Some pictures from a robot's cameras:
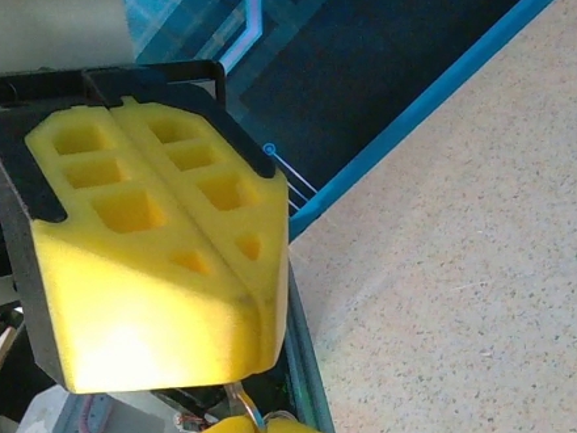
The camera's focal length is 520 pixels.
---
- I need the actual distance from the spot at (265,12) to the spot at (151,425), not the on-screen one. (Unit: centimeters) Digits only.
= 56.3
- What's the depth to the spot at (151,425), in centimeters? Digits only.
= 68.0
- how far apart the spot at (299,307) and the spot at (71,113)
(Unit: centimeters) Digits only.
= 49.7
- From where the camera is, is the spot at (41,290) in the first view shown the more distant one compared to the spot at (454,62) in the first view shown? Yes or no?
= No
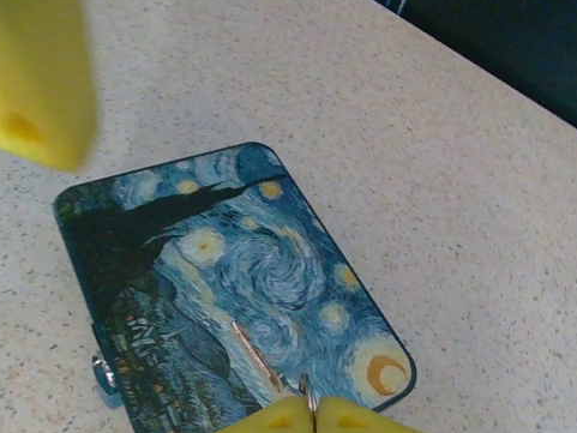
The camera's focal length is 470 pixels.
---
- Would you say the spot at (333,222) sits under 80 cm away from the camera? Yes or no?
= Yes
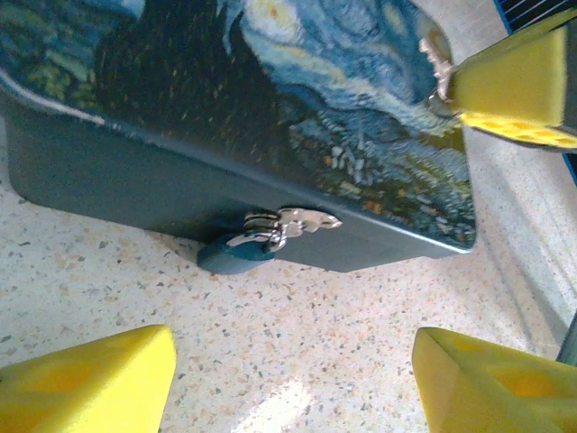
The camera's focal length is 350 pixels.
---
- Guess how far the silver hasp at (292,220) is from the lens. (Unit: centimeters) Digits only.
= 11.4
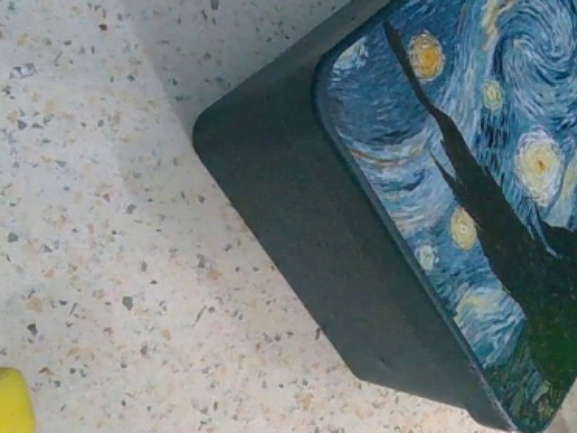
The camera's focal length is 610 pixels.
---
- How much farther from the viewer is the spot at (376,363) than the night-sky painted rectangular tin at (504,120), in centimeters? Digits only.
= 3.6
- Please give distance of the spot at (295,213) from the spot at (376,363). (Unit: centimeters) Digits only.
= 6.7
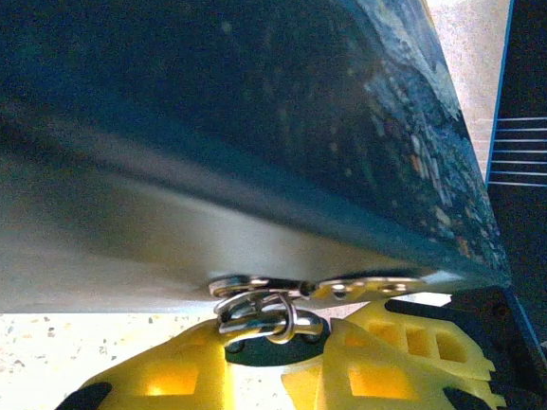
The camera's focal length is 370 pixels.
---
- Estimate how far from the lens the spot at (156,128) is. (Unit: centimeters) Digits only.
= 3.8
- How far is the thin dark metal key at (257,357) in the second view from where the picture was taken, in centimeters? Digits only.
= 21.4
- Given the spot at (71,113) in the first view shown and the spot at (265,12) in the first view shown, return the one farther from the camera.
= spot at (265,12) in the first view shown
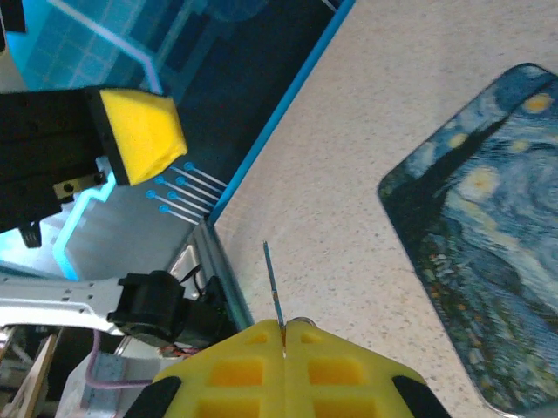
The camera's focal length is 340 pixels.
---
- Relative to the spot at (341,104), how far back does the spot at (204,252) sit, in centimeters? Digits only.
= 17.5
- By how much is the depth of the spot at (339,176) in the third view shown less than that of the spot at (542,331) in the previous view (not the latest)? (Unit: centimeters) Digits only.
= 46.5
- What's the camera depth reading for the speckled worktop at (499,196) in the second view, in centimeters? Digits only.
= 42.2
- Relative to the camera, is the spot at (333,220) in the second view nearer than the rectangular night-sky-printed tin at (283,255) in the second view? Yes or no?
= No
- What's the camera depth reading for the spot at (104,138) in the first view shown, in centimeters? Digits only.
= 10.3
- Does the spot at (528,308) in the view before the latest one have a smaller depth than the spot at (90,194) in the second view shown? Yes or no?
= No
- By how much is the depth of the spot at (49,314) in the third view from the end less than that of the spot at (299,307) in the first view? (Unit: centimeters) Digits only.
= 40.6
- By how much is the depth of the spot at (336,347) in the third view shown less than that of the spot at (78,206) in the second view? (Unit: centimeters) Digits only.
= 6.0
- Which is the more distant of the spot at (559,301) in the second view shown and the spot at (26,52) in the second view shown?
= spot at (559,301) in the second view shown
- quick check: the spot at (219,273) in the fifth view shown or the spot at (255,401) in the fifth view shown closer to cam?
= spot at (219,273) in the fifth view shown
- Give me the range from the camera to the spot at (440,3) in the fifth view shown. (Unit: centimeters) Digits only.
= 36.1
